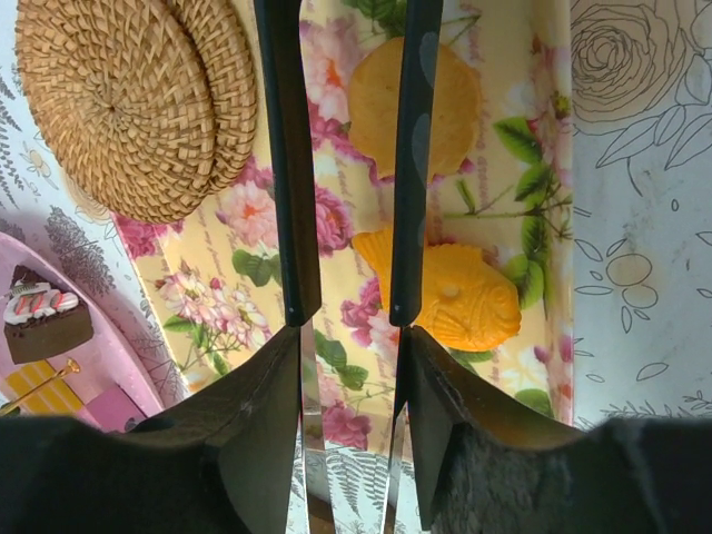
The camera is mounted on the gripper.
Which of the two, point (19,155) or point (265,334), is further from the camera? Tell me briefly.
That's point (19,155).
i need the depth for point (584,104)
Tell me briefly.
About 13.4cm from the camera.
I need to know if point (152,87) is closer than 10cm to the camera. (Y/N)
N
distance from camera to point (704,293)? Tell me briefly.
About 14.2cm from the camera.
